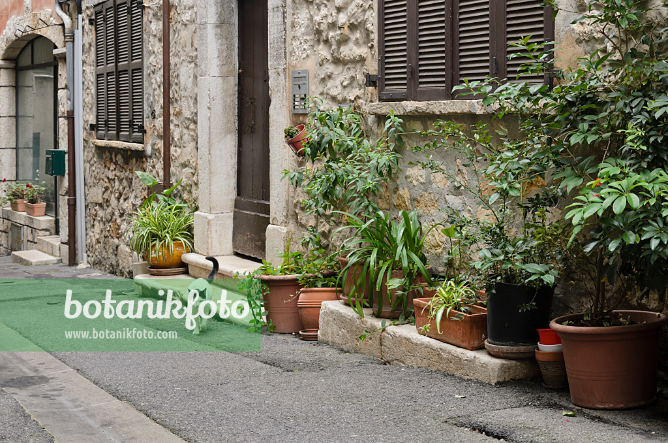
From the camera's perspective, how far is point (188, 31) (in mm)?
7746

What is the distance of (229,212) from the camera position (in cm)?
759

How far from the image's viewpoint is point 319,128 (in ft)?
17.9

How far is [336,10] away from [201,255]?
2.97 m

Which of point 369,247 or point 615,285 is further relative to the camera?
point 369,247

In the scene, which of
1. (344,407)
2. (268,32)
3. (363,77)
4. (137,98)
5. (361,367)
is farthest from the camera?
(137,98)

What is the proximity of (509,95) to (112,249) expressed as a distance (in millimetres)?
6885

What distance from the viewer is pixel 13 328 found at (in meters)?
6.08

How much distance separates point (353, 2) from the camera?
5.61 m

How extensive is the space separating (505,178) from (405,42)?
1494 millimetres

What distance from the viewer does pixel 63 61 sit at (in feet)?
35.4

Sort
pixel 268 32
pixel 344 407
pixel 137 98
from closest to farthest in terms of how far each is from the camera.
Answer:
pixel 344 407, pixel 268 32, pixel 137 98

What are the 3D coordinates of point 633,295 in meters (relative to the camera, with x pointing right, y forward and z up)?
(1.52, 3.98, -0.37)

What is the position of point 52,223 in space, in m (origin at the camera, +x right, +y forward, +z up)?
(-4.26, 11.88, -0.02)

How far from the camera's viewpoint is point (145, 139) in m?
8.77

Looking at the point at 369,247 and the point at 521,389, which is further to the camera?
the point at 369,247

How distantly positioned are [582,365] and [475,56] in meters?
1.99

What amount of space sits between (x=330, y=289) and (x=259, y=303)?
0.61 m

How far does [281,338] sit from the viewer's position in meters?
5.57

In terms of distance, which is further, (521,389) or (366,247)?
(366,247)

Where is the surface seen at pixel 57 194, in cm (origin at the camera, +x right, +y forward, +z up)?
(-417, 1183, 41)

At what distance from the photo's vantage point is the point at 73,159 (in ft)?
35.0

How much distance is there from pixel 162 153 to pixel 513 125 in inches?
190
